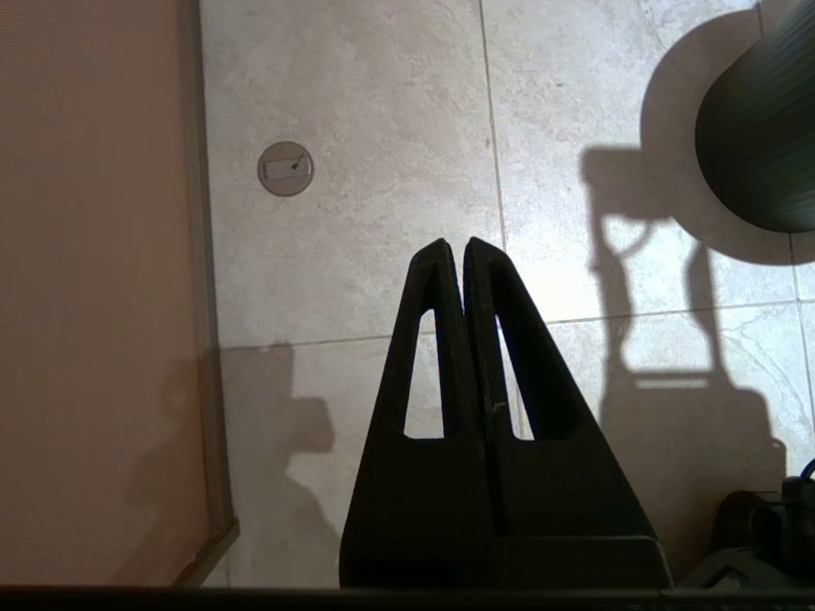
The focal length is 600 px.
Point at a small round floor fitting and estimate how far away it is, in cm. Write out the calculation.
Position in the image: (287, 170)
Endpoints: (257, 169), (314, 169)
Size in pixels = 314 − 257 = 57 px
Actual size ≈ 6.0 cm
Distance = focal length × actual size / size in pixels = 600 × 6.0 / 57 = 63.2 cm
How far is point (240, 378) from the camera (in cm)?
61.6
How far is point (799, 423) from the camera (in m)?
0.62
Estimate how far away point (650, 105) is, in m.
0.65
